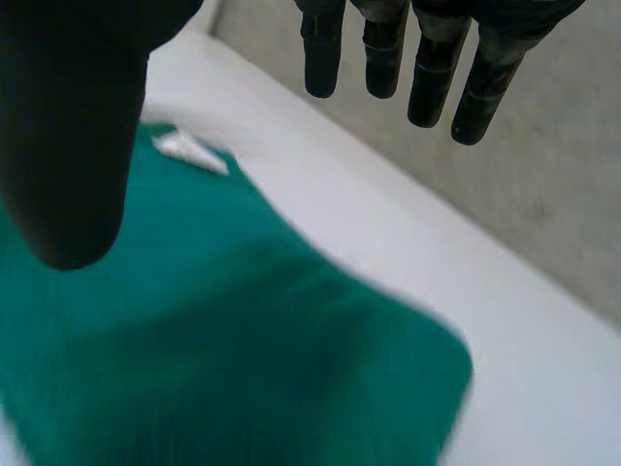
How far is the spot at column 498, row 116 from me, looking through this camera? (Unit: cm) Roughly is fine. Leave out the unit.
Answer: 58
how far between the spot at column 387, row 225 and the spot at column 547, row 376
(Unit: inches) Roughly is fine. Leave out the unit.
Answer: 9
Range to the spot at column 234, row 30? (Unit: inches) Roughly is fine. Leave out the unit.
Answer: 34
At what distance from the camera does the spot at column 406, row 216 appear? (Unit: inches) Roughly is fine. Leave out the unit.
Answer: 20
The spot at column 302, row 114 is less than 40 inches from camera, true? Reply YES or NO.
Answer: YES
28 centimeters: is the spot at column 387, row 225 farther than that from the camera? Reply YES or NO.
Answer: YES
